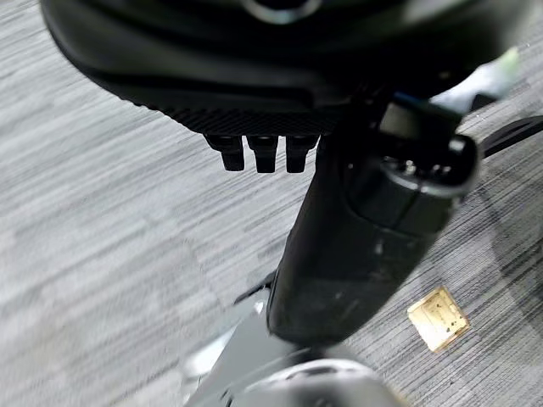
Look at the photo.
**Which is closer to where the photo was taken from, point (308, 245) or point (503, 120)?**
Point (308, 245) is in front.

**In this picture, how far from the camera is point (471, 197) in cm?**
It's roughly 71.0 centimeters from the lens.

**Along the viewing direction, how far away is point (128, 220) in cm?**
60.8 centimeters.

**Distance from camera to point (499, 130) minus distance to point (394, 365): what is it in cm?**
by 10.7 centimeters

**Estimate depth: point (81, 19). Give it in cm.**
Somewhere near 4.1 centimeters.

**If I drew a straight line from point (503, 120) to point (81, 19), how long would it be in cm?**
My estimate is 104.3 centimeters.

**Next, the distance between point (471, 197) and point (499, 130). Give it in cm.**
Roughly 20.1 centimeters.

